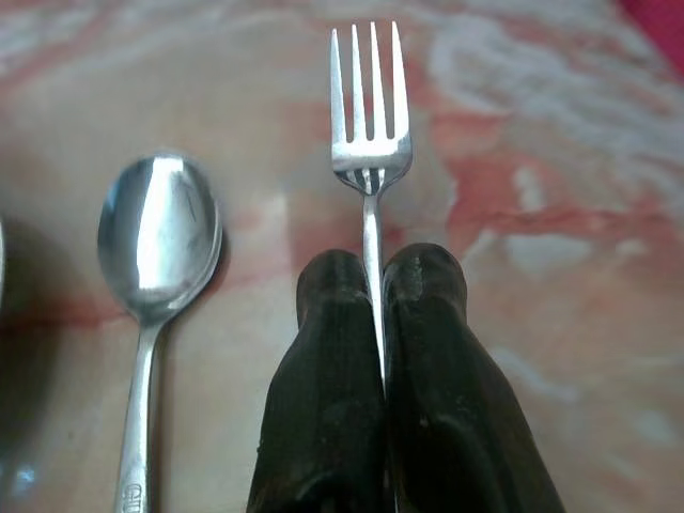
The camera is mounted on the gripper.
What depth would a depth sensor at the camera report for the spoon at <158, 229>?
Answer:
0.137 metres
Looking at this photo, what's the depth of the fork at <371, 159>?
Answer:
0.121 metres
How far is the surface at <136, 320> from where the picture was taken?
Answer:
0.139 metres
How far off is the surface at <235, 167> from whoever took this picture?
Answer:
0.179 metres
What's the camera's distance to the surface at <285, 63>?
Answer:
0.223 metres
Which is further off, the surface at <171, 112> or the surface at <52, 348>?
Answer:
The surface at <171, 112>
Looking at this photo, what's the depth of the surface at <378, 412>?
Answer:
0.061 metres
